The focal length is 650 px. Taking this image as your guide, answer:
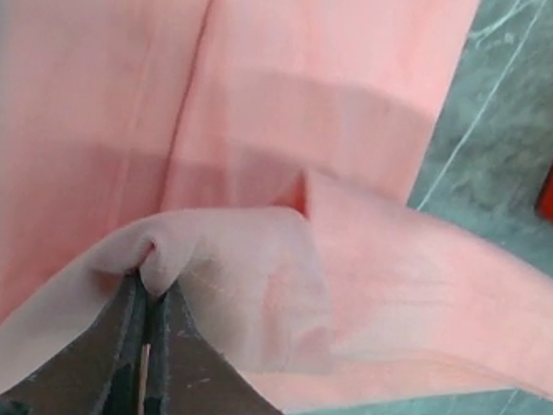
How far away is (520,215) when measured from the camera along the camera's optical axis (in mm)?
434

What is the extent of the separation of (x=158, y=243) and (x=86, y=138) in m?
0.108

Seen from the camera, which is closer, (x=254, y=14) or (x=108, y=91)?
(x=108, y=91)

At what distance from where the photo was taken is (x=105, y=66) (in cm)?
22.8

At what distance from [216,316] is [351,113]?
166 millimetres

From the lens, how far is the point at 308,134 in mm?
286

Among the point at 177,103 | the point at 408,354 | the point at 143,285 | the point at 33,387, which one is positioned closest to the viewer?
the point at 33,387

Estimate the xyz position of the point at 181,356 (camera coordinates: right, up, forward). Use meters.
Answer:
(-0.014, -0.022, 0.095)

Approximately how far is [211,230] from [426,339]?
9.8 centimetres

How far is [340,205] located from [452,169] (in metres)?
0.180

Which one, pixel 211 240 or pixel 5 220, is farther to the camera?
pixel 5 220

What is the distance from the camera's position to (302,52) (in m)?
0.275

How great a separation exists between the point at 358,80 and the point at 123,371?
9.06 inches

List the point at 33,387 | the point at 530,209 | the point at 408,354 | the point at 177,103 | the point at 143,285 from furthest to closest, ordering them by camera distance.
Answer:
the point at 530,209 → the point at 177,103 → the point at 408,354 → the point at 143,285 → the point at 33,387

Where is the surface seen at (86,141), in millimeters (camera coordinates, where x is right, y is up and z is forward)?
(-70, 24, 231)

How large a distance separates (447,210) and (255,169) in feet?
0.511

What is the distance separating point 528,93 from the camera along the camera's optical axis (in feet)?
1.286

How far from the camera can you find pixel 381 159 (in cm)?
31.8

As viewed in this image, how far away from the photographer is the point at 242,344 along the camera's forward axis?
16.3cm

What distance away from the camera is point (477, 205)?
40.1 cm

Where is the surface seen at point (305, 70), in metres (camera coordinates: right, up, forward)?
(0.011, 0.058, 0.278)

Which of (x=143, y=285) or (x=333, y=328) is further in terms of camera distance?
(x=333, y=328)

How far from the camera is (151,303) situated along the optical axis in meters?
0.126
